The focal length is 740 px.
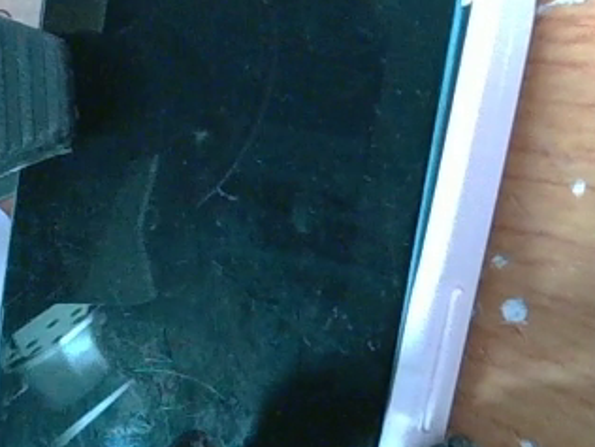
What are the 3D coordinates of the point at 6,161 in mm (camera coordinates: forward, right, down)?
(102, -40, -9)

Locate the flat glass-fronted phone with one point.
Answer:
(243, 234)

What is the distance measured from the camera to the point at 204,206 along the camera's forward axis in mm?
112

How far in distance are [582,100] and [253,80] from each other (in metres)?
0.045

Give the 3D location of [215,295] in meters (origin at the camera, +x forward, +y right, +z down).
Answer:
(0.111, -0.012, 0.011)

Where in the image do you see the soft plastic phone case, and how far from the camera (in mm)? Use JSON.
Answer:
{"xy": [479, 234], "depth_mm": 91}

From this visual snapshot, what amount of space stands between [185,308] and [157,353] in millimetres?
10

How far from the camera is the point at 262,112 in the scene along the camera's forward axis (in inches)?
4.12

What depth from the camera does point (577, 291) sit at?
88 mm

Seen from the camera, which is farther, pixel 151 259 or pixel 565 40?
pixel 151 259

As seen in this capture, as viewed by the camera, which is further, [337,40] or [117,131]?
[117,131]

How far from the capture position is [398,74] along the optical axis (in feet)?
0.299

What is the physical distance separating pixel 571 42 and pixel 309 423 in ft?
0.195

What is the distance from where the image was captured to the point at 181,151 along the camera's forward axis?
0.378 feet

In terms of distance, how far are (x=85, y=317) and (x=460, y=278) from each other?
0.071m

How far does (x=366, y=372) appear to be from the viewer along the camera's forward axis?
0.094m

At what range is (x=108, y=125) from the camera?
125mm

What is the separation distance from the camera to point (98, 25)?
0.125m
